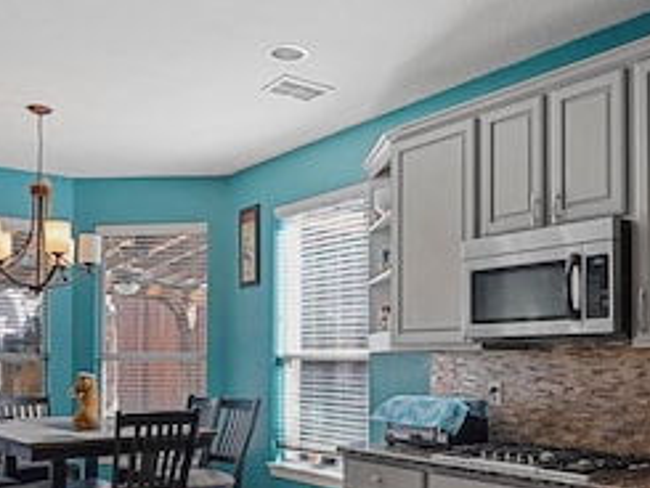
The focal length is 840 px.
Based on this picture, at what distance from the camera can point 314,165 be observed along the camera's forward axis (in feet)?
16.7

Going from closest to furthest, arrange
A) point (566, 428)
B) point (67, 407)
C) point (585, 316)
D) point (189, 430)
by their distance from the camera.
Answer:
point (585, 316), point (566, 428), point (189, 430), point (67, 407)

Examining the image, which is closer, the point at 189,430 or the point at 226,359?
the point at 189,430

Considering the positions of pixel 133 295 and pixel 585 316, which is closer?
pixel 585 316

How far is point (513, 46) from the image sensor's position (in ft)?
11.6

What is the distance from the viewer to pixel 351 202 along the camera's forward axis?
186 inches

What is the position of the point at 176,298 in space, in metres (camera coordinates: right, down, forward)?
(-1.01, 0.40, 5.92)

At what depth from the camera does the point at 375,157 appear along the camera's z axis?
4026 millimetres

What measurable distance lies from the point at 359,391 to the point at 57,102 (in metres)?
2.13

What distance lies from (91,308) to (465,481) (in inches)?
146

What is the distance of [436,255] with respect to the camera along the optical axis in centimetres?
354

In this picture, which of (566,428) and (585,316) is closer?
(585,316)

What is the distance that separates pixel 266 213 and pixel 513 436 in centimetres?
250

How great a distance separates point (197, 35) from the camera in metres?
3.52

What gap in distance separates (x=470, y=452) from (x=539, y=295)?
0.68 m

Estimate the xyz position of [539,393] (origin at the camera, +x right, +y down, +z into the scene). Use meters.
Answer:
(0.90, 0.63, 3.39)

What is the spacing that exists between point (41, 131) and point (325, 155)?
157cm

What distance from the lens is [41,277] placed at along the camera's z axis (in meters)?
4.81

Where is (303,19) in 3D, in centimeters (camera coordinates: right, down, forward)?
(-7, -83, 333)

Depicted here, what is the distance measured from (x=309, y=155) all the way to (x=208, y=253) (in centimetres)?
120

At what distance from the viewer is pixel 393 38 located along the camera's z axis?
349cm

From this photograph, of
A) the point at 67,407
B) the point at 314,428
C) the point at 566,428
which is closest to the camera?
the point at 566,428

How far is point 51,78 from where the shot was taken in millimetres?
4065
